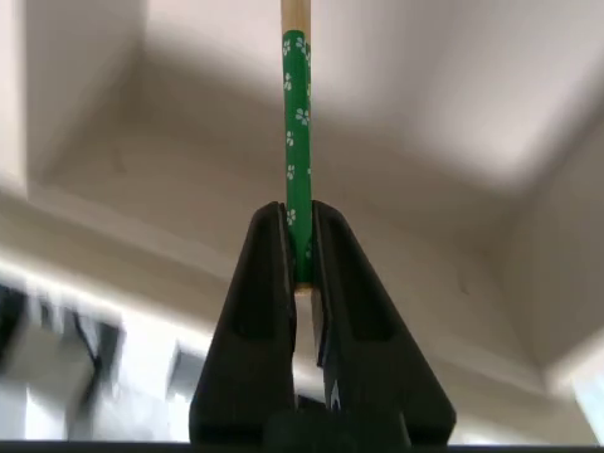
What's the straight distance from the surface at (493,262) over to the surface at (128,272)?

273 mm.

What's the straight distance from the surface at (195,339) over to the surface at (478,279)?

219 mm.

What's the straight distance from the surface at (361,144) over to the surface at (139,295)?

204 mm.

Which sits in front relative to the camera, the surface at (493,262) or the surface at (139,295)?

The surface at (139,295).

depth of the surface at (361,144)

327 mm.

For this image, is the camera closer to the surface at (185,262) or not, when compared with the surface at (478,279)?

Yes.

